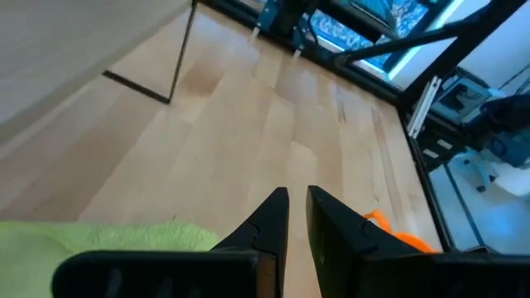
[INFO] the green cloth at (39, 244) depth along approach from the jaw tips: 6.9 centimetres
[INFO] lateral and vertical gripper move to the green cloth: 18.5 centimetres to the left, then 8.1 centimetres down
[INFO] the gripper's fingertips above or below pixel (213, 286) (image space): above
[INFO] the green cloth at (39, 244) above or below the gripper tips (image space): below
